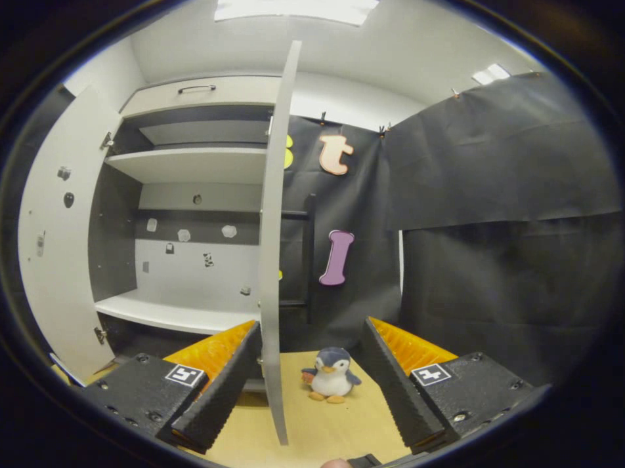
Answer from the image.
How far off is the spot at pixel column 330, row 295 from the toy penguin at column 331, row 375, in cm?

roughly 55.6cm

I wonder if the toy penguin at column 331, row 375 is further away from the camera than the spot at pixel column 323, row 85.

no

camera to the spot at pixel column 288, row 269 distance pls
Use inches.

Roughly 39.2in from the viewpoint.

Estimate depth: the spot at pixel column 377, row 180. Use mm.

Estimated at 1154mm.

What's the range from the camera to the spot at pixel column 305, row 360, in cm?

77.7cm or so.

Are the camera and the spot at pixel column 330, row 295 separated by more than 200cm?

no

